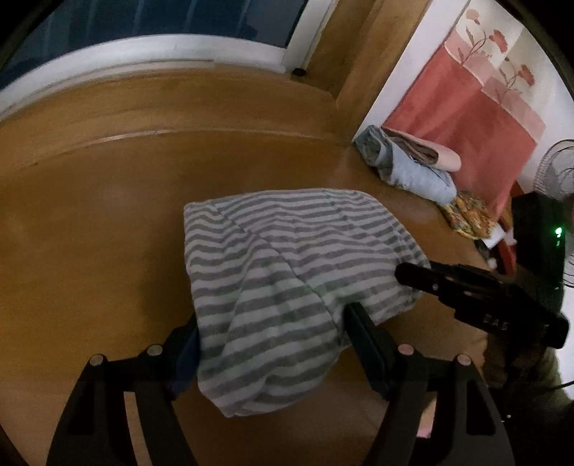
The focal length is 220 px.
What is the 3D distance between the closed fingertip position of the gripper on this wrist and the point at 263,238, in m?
0.041

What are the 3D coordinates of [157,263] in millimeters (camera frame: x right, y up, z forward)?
(-95, -14, 152)

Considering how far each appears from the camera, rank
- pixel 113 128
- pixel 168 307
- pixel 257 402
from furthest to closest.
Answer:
pixel 113 128, pixel 168 307, pixel 257 402

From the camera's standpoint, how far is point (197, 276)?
116 mm

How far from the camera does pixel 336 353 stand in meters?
0.106

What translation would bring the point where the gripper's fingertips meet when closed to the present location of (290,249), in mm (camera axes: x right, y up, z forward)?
(7, 32, 5)

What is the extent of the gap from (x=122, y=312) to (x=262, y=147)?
0.255 meters

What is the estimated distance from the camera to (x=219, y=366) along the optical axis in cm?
8.9

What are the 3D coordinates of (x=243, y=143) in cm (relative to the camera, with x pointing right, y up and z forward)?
(-4.8, 13.6, 27.1)

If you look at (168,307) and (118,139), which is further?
(118,139)

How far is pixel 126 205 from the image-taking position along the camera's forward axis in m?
0.163

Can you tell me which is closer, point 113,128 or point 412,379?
point 412,379

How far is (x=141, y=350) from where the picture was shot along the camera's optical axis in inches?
4.52

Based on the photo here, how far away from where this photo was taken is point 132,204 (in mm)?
166

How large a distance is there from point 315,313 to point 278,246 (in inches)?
1.84

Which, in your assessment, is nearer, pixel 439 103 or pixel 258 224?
pixel 258 224

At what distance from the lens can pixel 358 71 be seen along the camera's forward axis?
27.7 cm

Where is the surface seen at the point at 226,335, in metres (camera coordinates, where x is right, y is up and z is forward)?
(-0.026, -0.044, 0.099)

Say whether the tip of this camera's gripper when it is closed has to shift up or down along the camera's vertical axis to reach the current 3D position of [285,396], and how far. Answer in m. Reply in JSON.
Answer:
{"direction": "down", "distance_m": 0.039}

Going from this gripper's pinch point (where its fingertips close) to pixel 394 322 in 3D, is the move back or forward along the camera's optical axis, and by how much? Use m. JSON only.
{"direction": "forward", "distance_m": 0.059}

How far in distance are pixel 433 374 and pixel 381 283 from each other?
8.1cm

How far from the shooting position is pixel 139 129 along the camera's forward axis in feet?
0.724

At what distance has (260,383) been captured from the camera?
0.087 m

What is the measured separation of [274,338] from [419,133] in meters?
0.627

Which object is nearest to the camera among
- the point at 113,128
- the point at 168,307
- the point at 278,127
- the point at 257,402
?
the point at 257,402

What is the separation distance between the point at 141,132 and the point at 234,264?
249 mm
